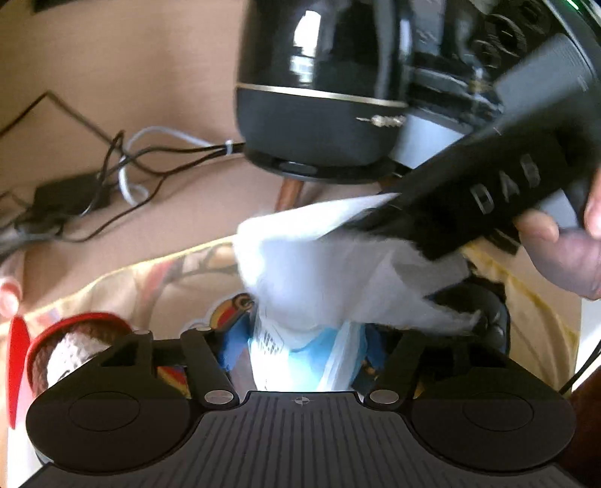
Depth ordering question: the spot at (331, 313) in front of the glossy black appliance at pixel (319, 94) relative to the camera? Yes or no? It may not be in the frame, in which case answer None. yes
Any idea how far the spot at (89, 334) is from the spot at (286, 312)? Close to 9.8 cm.
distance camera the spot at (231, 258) It's about 24.7 cm away.
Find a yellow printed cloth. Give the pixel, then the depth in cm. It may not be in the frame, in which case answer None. (150, 285), 21.0 cm
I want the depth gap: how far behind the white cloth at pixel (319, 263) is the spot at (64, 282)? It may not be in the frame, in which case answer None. By about 8.3 cm.
